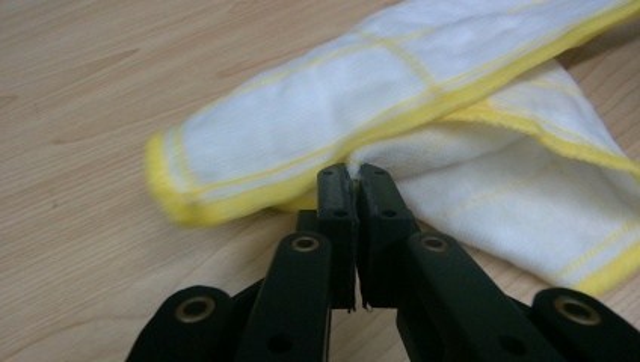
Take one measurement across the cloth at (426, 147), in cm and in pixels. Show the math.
Actual size ≈ 15.6 cm
Edges: (148, 147), (616, 147)
Size in the image = 616 - 148 = 468 px
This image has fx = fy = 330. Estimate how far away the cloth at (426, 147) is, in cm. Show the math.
Depth = focal length × actual size / size in the image = 330 × 15.6 / 468 = 11.0 cm
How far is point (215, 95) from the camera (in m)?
0.180
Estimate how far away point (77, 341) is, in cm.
12.0
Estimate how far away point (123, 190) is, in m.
0.152
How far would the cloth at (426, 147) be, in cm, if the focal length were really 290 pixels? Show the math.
Depth = focal length × actual size / size in the image = 290 × 15.6 / 468 = 9.7 cm
